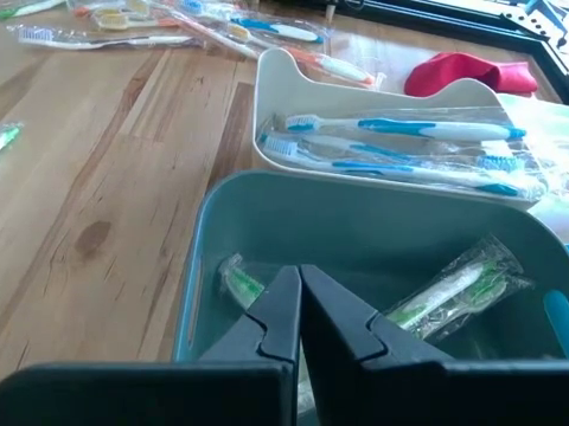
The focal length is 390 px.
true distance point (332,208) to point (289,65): 0.141 m.
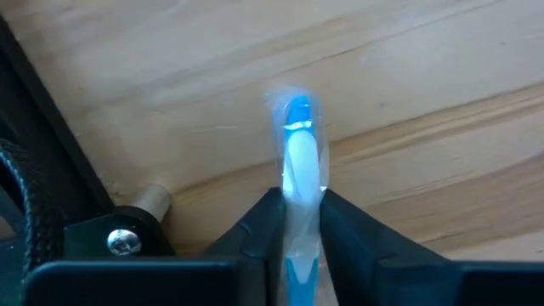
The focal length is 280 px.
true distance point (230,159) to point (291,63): 0.035 m.
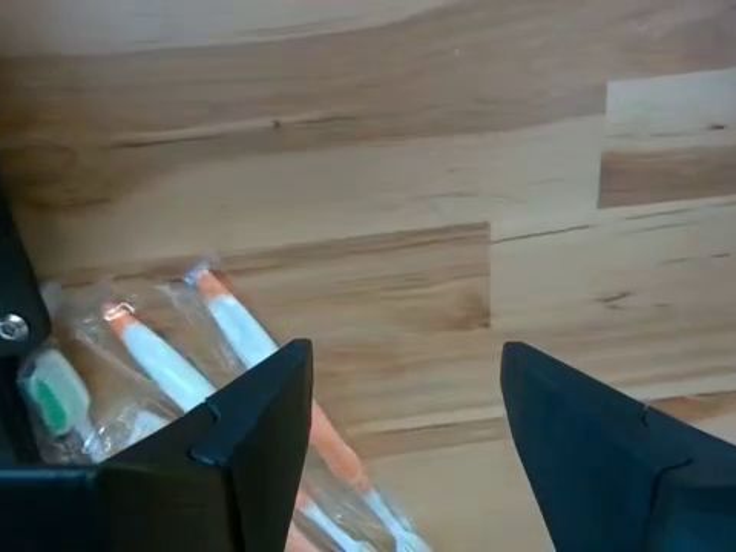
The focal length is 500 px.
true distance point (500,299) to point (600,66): 0.087 m.
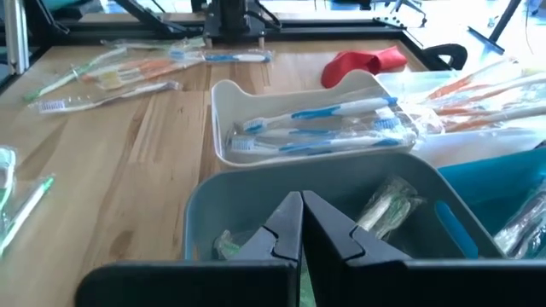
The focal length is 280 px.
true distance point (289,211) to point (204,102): 0.369 m.
